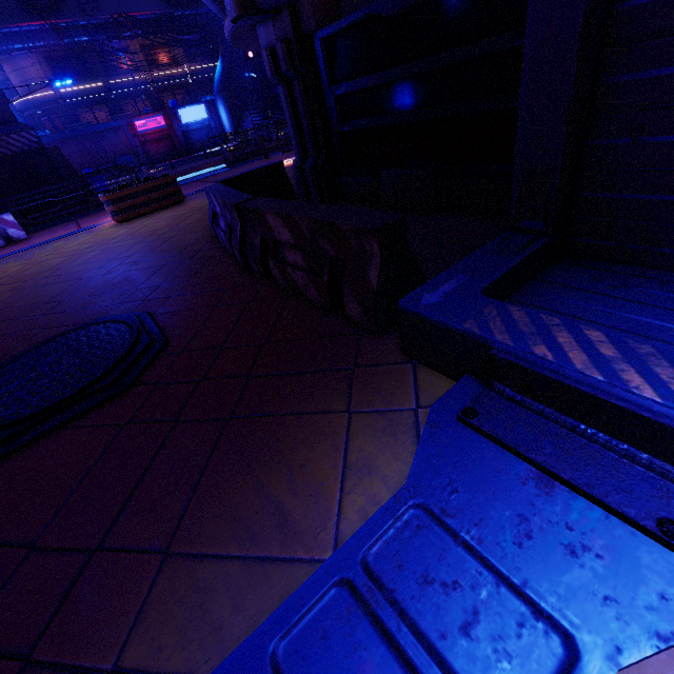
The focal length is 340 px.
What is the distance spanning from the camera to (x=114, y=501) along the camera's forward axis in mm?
2059

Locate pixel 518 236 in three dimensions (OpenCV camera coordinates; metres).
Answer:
(1.54, -0.85, 2.85)

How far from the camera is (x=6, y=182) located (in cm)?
1667

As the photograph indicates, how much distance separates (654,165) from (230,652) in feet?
11.8

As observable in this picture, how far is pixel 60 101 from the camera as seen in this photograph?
37.1 meters

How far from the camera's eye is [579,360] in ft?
5.33

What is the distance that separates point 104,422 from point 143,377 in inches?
20.6

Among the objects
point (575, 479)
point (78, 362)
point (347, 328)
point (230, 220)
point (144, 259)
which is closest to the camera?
point (575, 479)

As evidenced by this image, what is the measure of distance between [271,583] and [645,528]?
153 centimetres

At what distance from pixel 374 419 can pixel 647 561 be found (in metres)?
1.32

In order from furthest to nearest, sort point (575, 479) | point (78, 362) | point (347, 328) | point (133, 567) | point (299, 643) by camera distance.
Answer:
point (78, 362), point (347, 328), point (133, 567), point (575, 479), point (299, 643)

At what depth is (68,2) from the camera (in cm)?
1862

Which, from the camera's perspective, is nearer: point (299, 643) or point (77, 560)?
point (299, 643)

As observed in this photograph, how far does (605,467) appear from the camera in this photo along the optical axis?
4.79ft

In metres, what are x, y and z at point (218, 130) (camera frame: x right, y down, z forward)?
(-15.00, -26.19, 42.66)

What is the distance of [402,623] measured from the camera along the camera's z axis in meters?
1.26

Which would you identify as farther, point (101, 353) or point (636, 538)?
point (101, 353)

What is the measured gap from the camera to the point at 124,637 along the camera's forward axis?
4.83 feet

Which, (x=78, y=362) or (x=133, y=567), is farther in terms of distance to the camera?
(x=78, y=362)

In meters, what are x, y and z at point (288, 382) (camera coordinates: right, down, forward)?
(-0.38, 0.36, 2.62)

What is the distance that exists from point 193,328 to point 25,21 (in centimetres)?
2665

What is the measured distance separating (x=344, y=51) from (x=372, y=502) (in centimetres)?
649

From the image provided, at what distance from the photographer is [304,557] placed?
5.19 ft
